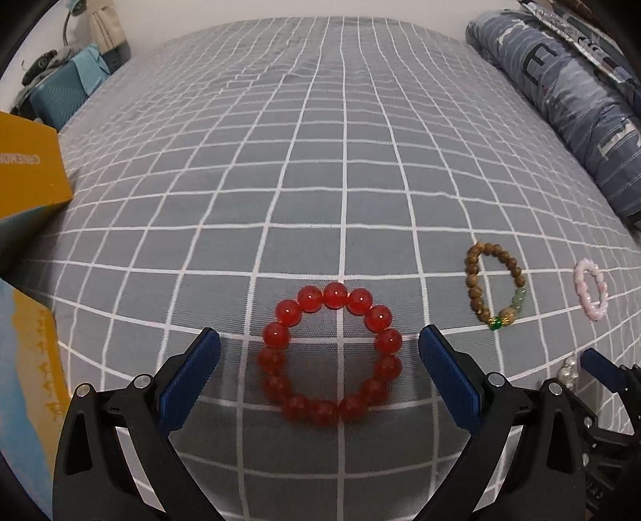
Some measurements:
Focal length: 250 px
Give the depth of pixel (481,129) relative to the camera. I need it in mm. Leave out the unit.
264
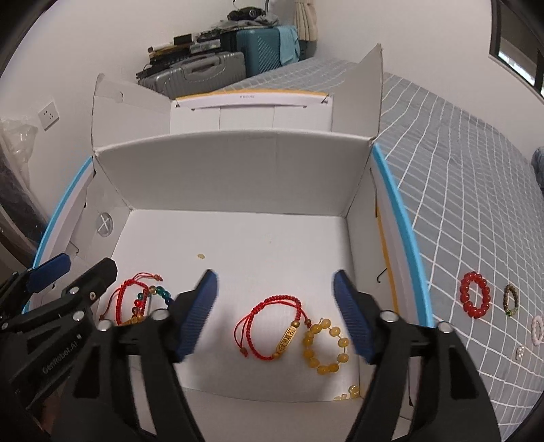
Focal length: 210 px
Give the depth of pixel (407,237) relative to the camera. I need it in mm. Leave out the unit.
116
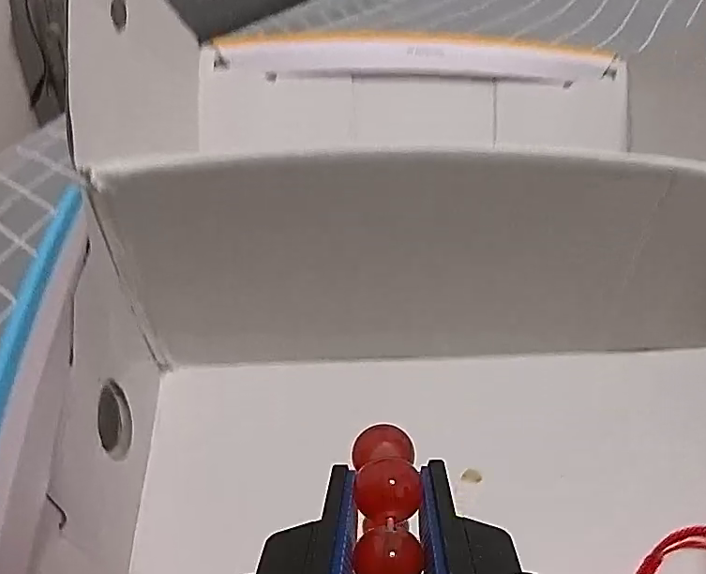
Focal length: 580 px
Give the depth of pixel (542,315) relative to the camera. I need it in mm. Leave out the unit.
266
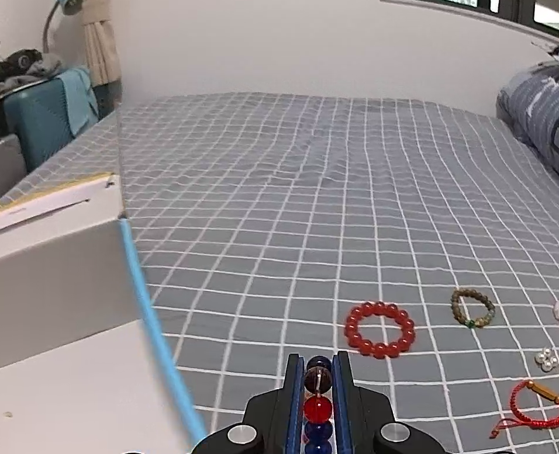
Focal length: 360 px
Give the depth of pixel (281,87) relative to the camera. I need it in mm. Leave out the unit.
1201
